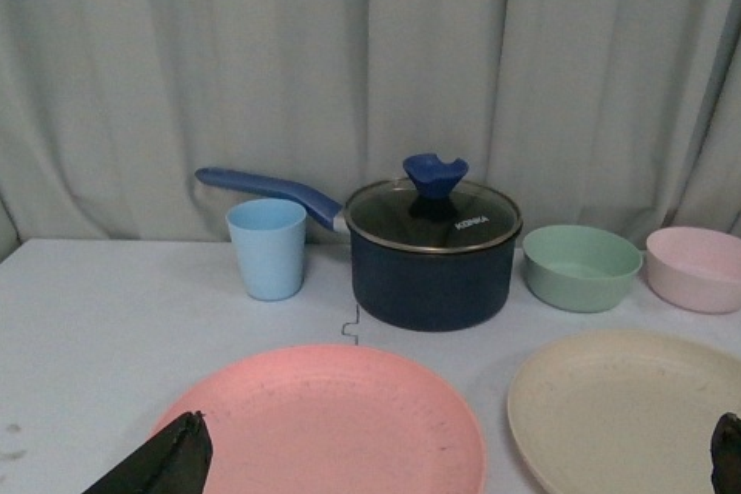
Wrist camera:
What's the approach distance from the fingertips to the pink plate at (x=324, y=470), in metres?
The pink plate at (x=324, y=470): 0.229 metres.
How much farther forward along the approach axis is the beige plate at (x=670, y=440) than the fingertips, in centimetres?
25.6 centimetres.
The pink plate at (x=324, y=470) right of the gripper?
no
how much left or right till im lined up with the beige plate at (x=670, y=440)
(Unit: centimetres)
Something like 19.6 centimetres right.
